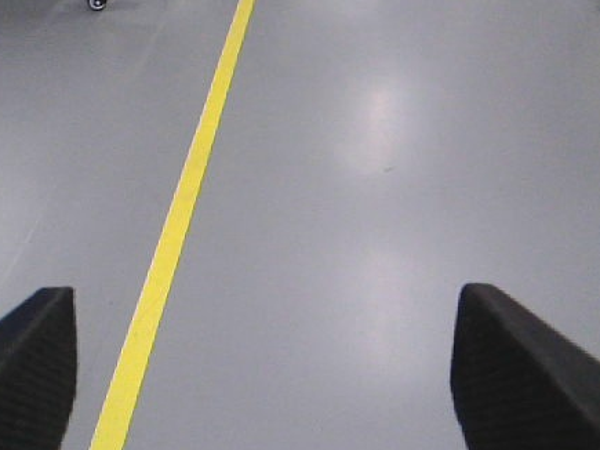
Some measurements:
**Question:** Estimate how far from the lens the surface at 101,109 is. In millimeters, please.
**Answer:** 1892 mm

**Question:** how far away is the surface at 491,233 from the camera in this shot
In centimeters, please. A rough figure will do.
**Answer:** 165 cm

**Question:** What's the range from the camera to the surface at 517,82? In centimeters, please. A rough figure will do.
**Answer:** 220 cm

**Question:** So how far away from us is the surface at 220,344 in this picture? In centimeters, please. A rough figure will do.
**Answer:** 134 cm

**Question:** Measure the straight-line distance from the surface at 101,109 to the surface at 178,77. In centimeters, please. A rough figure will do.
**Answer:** 28 cm

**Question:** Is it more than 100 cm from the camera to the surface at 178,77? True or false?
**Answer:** true

